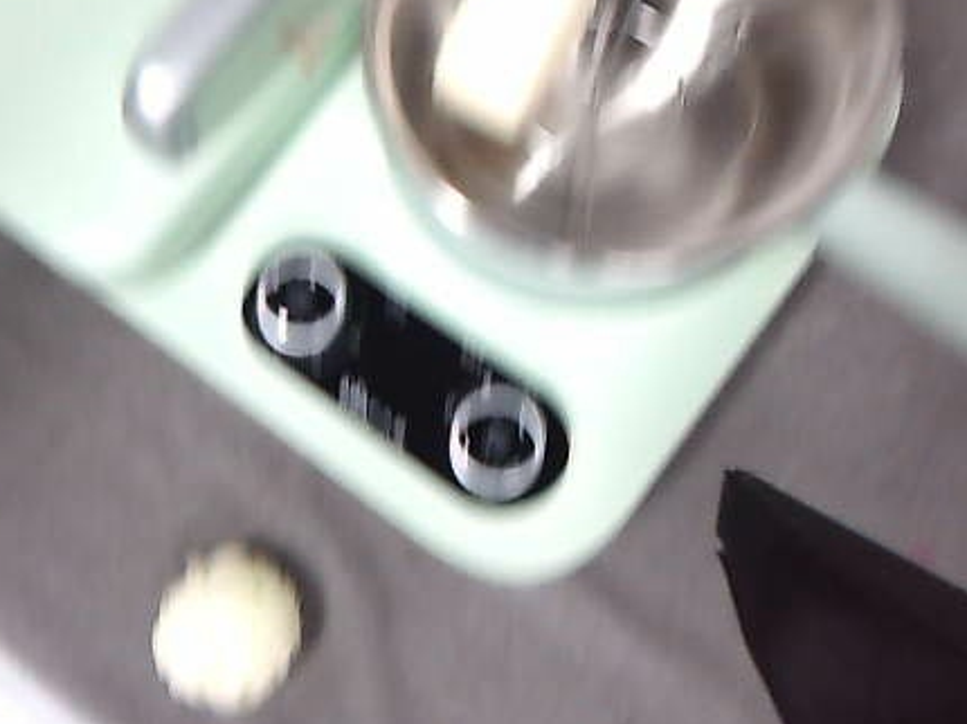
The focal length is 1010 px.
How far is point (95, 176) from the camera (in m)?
0.369
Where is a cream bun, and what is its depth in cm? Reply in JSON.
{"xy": [516, 34], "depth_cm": 31.8}
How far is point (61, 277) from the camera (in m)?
0.455
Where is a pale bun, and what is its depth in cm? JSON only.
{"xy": [228, 626], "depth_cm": 39.0}
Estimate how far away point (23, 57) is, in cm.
38.2
